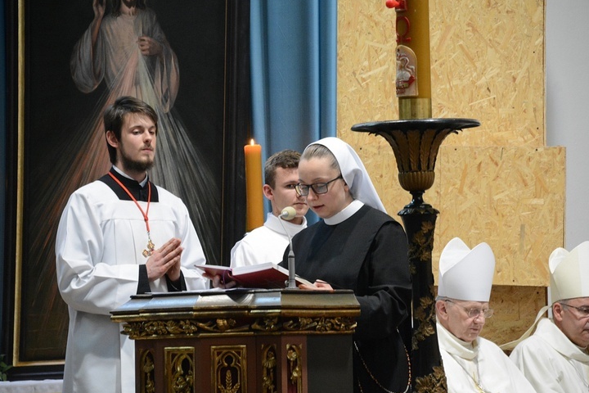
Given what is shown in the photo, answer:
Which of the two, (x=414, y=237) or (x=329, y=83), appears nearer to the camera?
(x=414, y=237)

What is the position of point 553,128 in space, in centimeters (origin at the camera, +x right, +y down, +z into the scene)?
(181, -47, 1228)

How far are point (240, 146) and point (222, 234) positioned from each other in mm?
584

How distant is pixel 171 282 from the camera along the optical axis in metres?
8.31

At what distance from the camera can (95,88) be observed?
11.2 metres

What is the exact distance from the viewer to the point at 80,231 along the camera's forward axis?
8.27 metres

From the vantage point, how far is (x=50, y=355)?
10.8 metres

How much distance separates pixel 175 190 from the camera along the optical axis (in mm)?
11468

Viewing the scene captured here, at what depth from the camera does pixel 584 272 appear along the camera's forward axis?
10188 millimetres

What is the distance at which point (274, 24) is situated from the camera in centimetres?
1154

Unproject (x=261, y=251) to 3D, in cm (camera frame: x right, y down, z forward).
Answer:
(-18, 30, 967)

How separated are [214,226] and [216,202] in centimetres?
16

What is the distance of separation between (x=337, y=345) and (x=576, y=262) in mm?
5624

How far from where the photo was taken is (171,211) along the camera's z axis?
896 centimetres

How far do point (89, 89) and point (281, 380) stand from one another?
6.86m

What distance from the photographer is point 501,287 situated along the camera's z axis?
37.7 ft

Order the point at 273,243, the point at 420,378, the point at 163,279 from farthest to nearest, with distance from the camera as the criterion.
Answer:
the point at 273,243 → the point at 163,279 → the point at 420,378

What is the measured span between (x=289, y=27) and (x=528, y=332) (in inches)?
101

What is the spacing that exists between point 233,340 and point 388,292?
4.25 ft

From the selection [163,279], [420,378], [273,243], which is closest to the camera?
[420,378]

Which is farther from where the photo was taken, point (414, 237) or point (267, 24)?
point (267, 24)

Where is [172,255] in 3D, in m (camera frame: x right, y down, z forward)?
(-0.55, 0.26, 7.94)

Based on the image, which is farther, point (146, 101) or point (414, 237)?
point (146, 101)
